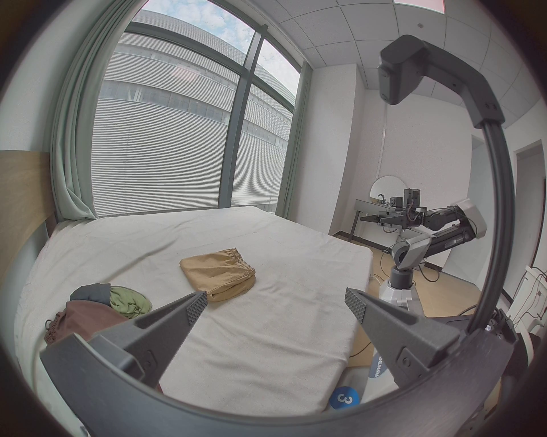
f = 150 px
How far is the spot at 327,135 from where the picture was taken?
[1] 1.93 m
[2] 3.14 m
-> [1]
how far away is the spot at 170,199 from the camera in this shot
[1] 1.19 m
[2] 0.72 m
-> [1]
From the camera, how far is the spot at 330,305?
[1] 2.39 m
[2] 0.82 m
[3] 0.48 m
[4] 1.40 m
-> [3]
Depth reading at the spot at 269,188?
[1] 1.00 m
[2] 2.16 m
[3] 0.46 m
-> [2]
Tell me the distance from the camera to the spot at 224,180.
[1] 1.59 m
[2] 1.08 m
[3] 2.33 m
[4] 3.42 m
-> [1]
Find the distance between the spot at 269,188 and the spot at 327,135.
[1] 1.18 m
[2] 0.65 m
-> [1]
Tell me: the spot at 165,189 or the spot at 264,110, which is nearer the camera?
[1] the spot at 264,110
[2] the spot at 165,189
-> [2]
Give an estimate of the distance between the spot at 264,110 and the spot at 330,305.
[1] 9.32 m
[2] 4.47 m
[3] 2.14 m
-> [3]
